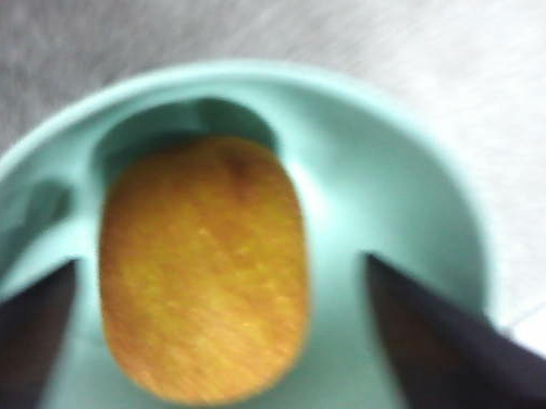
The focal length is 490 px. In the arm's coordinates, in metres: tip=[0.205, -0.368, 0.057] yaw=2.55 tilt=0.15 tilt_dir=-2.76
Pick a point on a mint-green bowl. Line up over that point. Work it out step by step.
Mint-green bowl: pixel (379, 190)
Where the gripper would land: (227, 267)
Gap right in the picture: about 0.051 m
Gap up in the picture: about 0.008 m
Picture right, in the arm's axes = (cos(yaw), sin(yaw)) = (cos(2.55), sin(2.55)) = (-0.830, 0.558)
Picture up, in the arm's axes = (-sin(yaw), cos(yaw)) = (-0.558, -0.830)
Move = gap right * picture right + gap up * picture up = 0.051 * (-0.830, 0.558) + 0.008 * (-0.558, -0.830) = (-0.047, 0.022) m
New position = tip + move = (0.205, -0.368) + (-0.047, 0.022) = (0.158, -0.346) m
Length of the move = sqrt((-0.047)^2 + 0.022^2) = 0.052 m
Lined up already (within 0.02 m)? 0.052 >= 0.02, so no
